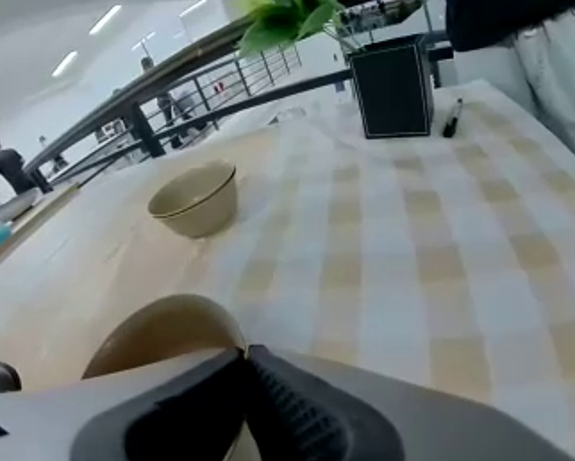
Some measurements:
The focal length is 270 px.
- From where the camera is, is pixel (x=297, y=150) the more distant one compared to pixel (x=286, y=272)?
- yes
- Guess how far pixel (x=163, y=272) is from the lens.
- Around 0.279 metres.
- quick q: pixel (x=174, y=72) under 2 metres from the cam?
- yes
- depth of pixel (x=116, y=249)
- It's roughly 0.359 metres from the lens.
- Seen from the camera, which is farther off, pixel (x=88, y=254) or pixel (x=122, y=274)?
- Pixel (x=88, y=254) is more distant.
